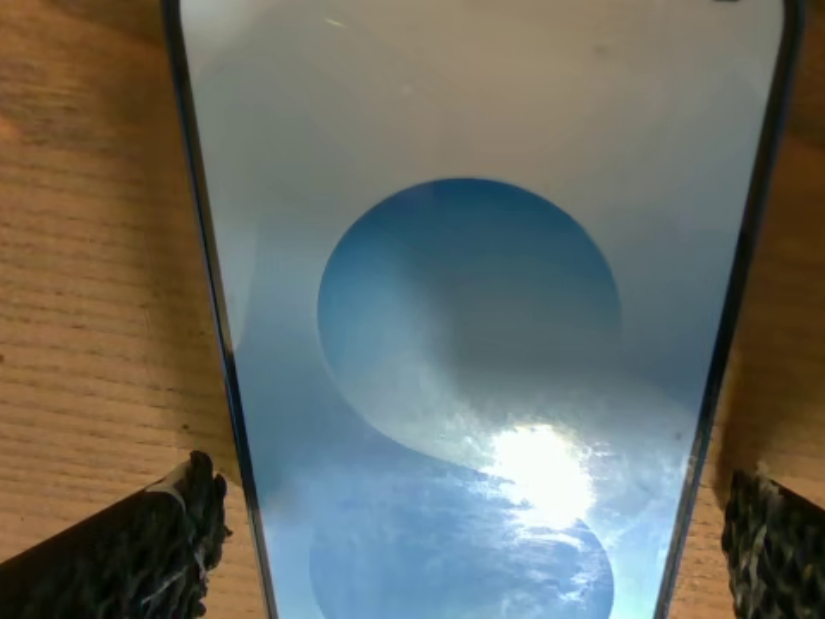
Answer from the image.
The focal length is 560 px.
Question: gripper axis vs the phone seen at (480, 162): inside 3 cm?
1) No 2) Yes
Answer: 1) No

